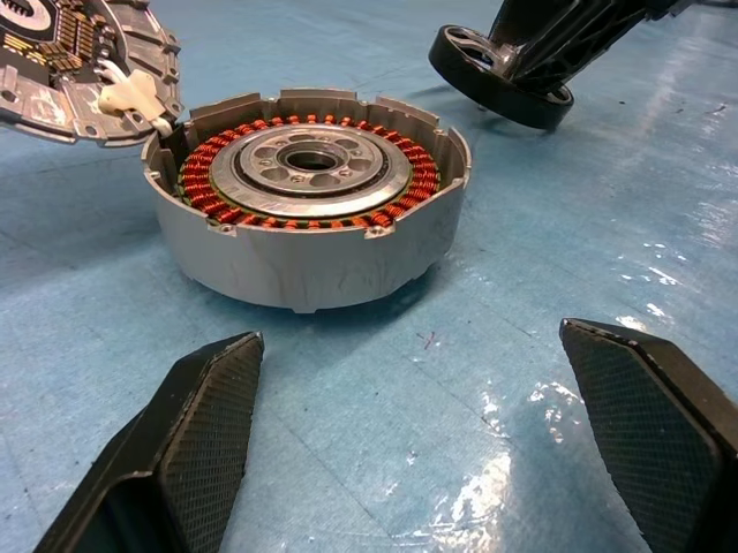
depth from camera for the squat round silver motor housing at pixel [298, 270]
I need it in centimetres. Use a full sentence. Along the camera's viewing axis, the squat round silver motor housing at pixel [298, 270] is 10.8cm out.
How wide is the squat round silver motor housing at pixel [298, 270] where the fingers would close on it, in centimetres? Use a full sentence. The squat round silver motor housing at pixel [298, 270] is roughly 8.3cm across.
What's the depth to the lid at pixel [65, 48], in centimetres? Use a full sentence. The lid at pixel [65, 48] has a depth from the camera of 12.4cm.
